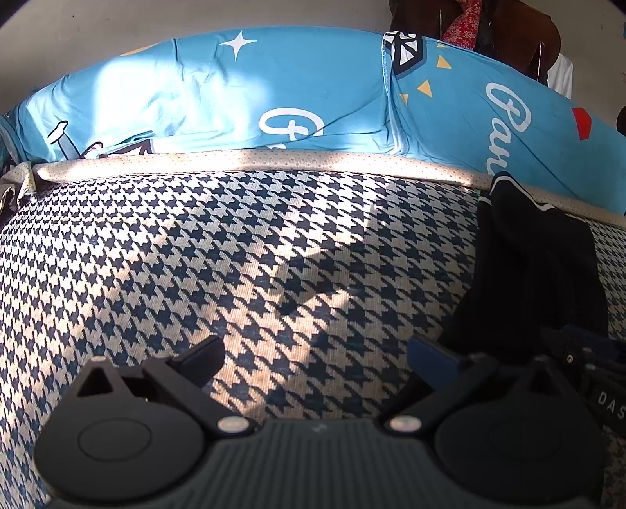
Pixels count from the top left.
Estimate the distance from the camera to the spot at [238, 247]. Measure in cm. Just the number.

24.8

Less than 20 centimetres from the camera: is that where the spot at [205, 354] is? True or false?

true

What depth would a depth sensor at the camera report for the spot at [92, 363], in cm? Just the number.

7.3

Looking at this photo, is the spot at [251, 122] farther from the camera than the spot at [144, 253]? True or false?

true

